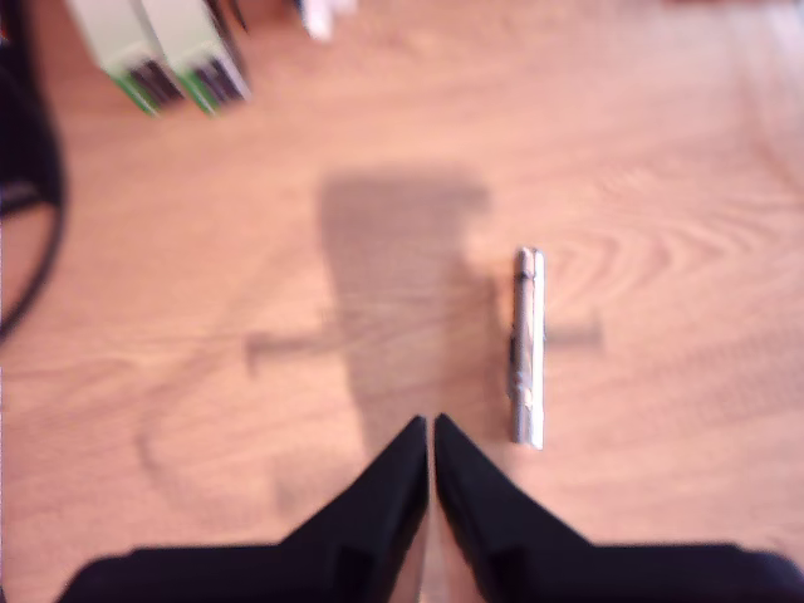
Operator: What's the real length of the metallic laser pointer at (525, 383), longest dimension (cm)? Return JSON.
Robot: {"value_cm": 11.4}
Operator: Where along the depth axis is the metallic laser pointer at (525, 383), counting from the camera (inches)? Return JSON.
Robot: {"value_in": 12.8}
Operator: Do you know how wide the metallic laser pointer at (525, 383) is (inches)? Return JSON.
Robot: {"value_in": 0.7}
